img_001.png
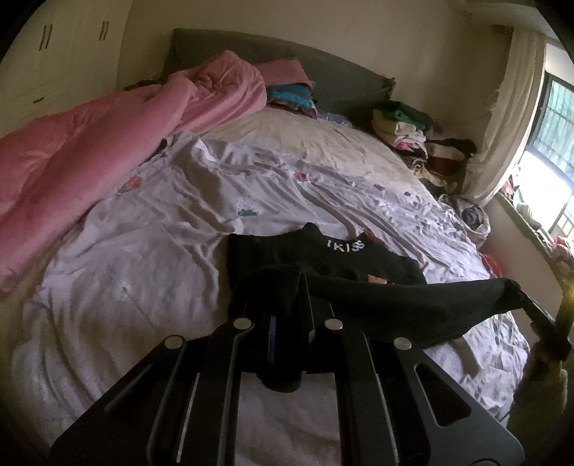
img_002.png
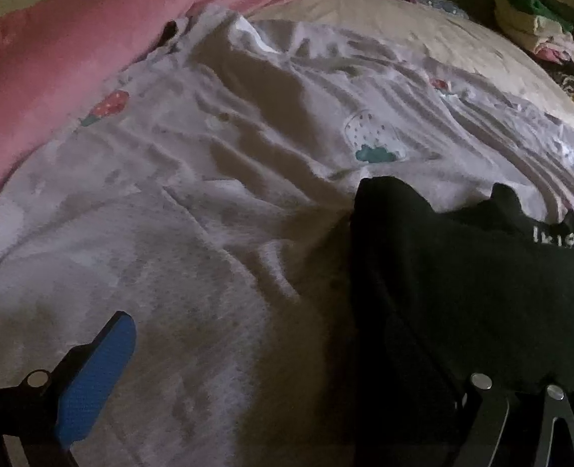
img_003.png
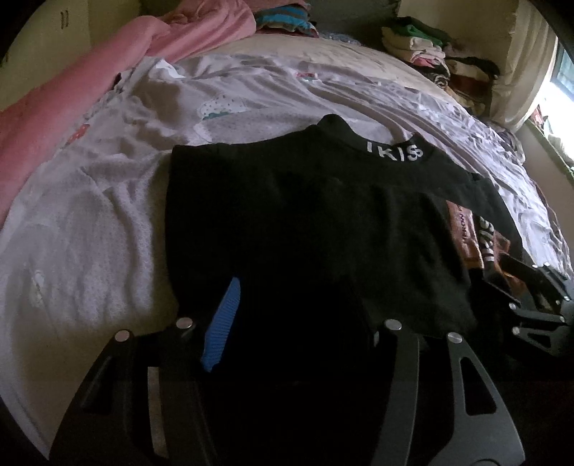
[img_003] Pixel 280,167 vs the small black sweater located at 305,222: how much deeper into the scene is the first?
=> around 1.2 inches
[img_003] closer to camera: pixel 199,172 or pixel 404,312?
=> pixel 404,312
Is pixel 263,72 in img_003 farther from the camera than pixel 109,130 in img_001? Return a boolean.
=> false
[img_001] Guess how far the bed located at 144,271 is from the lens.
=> around 10.6 inches
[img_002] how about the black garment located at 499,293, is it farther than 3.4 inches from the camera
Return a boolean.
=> true
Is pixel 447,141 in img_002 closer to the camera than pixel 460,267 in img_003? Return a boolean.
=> false
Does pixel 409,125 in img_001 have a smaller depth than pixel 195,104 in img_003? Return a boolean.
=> false
